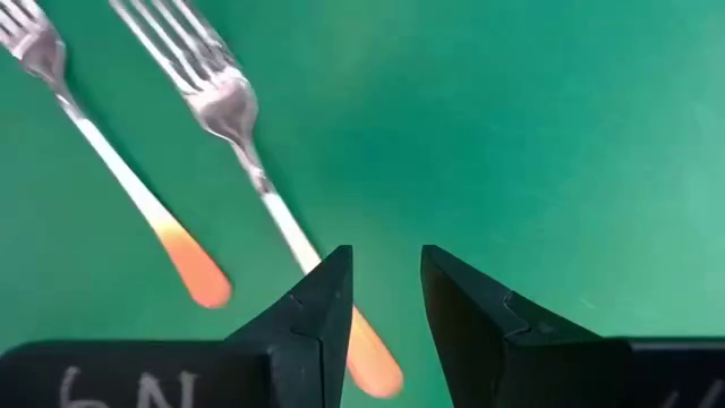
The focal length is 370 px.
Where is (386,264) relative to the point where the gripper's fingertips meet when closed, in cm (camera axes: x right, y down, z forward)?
(0.1, 0.9, 5.7)

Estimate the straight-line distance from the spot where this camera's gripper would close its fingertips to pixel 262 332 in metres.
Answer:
0.057

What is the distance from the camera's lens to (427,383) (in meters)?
0.178

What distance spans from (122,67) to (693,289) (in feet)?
0.879

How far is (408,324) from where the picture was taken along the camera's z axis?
0.172m

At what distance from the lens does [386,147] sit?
0.512 ft

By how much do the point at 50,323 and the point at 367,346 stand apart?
155 mm

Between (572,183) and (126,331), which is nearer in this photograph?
(572,183)

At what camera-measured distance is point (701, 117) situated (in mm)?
150

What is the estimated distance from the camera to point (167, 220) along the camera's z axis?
16.4cm

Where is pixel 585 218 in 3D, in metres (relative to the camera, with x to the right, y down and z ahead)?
(0.098, 0.007, 0.160)

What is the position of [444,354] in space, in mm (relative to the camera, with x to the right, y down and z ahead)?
(20, 36, 89)

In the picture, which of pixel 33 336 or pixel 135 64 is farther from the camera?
pixel 33 336

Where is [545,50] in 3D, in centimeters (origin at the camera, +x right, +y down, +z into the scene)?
(7.4, -6.1, 14.6)

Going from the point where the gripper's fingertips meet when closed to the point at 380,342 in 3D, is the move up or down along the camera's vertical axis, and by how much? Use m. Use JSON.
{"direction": "down", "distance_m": 0.047}

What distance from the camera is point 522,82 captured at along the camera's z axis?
0.489 ft

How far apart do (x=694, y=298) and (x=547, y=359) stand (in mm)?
171

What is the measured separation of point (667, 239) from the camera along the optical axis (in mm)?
161

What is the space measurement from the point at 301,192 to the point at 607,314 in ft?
0.495

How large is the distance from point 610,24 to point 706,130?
0.200 feet

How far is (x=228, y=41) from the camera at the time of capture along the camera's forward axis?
5.86 inches

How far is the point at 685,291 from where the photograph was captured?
0.166 metres

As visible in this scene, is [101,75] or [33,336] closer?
[101,75]

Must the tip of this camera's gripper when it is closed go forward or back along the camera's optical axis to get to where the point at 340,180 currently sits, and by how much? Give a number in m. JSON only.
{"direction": "forward", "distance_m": 0.050}
